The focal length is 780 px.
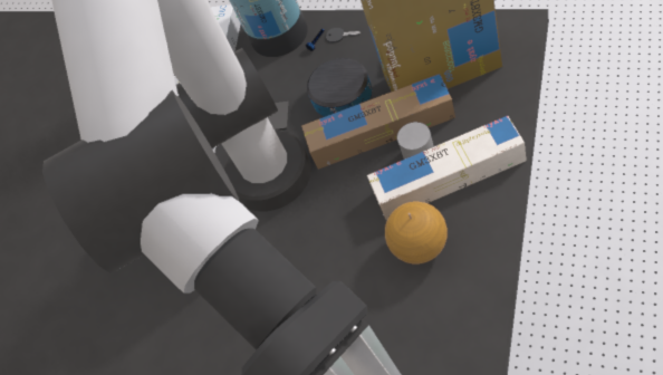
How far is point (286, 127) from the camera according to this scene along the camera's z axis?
3.497ft

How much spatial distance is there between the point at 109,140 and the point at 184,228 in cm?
7.1

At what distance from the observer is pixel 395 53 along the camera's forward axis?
3.123 feet

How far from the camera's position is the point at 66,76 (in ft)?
4.07

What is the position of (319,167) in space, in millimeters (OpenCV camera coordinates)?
(-15, -25, 1016)

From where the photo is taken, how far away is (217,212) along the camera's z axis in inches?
18.69

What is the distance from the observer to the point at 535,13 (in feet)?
3.49

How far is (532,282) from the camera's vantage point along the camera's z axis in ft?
5.89

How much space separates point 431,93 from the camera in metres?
0.98

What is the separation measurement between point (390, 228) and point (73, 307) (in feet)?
1.38

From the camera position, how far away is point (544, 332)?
68.01 inches

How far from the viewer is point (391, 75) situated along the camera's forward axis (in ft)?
3.22

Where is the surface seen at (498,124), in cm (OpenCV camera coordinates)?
(20.2, -7.6, 93.3)

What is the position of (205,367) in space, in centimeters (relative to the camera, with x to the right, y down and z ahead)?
(-14.3, 20.6, 91.0)
